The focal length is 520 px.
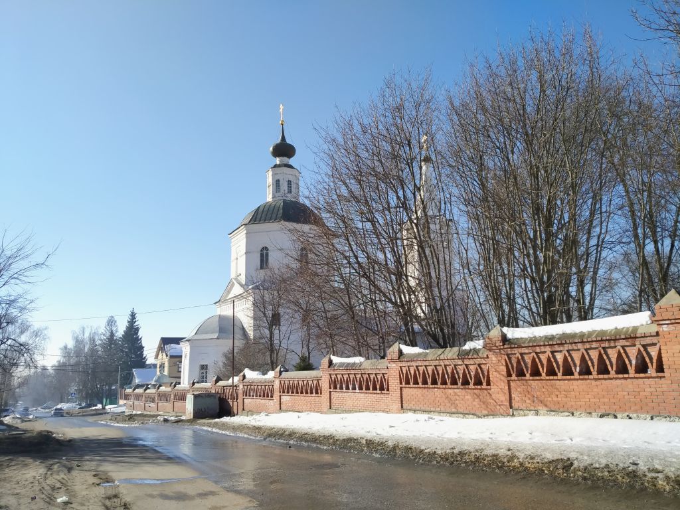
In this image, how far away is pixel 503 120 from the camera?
13539mm

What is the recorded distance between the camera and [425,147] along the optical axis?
1602cm

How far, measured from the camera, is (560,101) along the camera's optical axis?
12.9 metres

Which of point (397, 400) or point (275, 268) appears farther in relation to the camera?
point (275, 268)

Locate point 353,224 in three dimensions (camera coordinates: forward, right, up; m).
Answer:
(16.67, 0.44, 0.99)

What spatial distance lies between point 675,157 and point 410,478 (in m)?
9.90

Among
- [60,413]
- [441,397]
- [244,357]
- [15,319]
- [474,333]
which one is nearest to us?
[441,397]

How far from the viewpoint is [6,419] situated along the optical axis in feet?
148

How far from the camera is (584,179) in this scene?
43.6 feet

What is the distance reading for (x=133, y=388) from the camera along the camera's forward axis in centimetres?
5069

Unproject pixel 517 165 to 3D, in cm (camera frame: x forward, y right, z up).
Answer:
(1375, 468, 237)

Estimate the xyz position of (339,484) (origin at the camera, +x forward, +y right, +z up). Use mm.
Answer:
(7215, -5, -3173)

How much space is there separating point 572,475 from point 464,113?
34.7 ft

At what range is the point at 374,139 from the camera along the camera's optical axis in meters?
16.3

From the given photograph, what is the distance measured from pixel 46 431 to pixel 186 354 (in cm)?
2487

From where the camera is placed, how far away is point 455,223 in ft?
51.3

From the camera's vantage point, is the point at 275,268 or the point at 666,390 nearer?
the point at 666,390

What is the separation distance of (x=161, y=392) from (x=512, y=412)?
112 feet

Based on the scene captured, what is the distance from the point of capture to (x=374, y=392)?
584 inches

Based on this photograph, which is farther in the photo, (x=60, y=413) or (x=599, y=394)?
(x=60, y=413)

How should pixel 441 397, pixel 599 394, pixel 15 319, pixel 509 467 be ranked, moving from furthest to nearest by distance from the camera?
1. pixel 15 319
2. pixel 441 397
3. pixel 599 394
4. pixel 509 467

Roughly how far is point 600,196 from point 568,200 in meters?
1.38

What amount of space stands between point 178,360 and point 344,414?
55.7m
